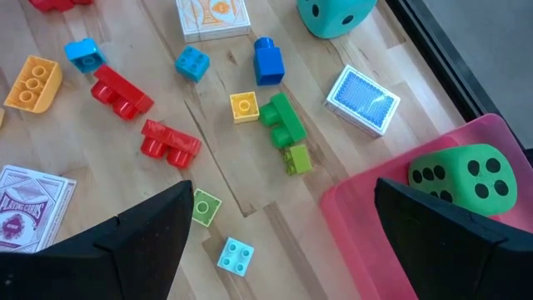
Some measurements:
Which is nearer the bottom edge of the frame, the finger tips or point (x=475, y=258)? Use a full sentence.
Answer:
Point (x=475, y=258) is closer to the bottom edge than the finger tips.
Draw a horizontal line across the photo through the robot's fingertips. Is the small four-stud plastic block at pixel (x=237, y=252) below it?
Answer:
Yes.
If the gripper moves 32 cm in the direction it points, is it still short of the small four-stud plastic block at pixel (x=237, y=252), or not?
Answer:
No.
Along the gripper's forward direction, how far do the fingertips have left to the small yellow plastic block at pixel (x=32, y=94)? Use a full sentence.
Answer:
In the pointing direction, the distance still to close between the jaws and the small yellow plastic block at pixel (x=32, y=94) is 20.8 cm.
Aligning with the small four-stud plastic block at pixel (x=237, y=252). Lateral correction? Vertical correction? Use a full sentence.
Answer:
Before approaching the small four-stud plastic block at pixel (x=237, y=252), the arm must first move 4.1 cm to the left and 15.8 cm down.
